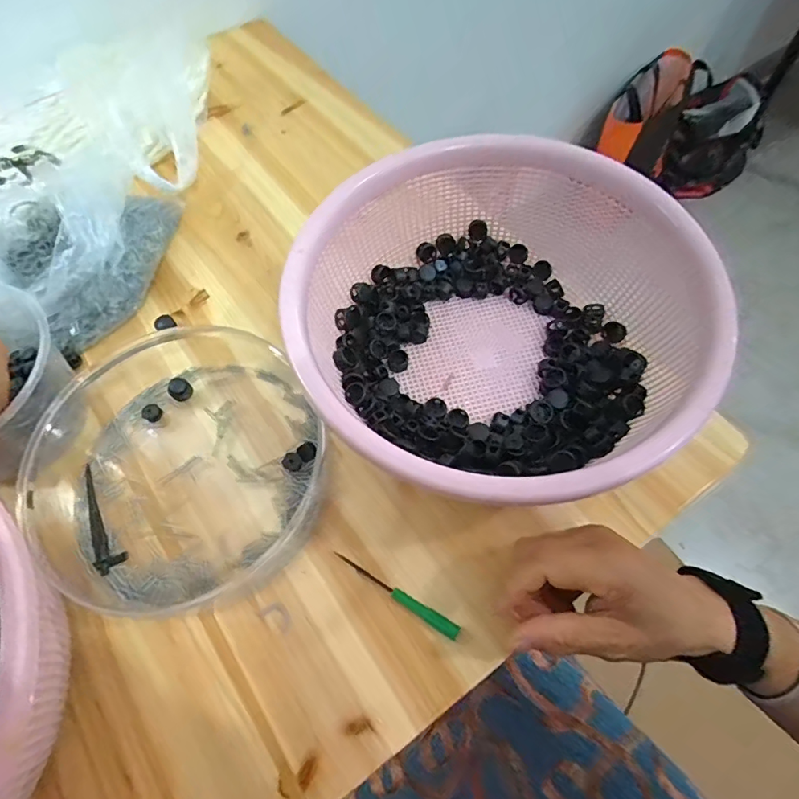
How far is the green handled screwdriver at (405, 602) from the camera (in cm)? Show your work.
Edge pixels: (335, 553), (459, 633)
Real span across the line of sight ≈ 9.9 cm
Apparent span = sqrt((459 - 335)^2 + (633 - 553)^2) = 148 px
Focal length ≈ 490 px
Depth = focal length * real span / apparent span = 490 * 9.9 / 148 = 32.8 cm
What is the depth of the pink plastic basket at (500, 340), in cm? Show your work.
Edge pixels: (278, 319), (737, 319)
Real span across the line of sight ≈ 33.2 cm
Apparent span = 737 - 278 = 459 px
Depth = focal length * real span / apparent span = 490 * 33.2 / 459 = 35.4 cm
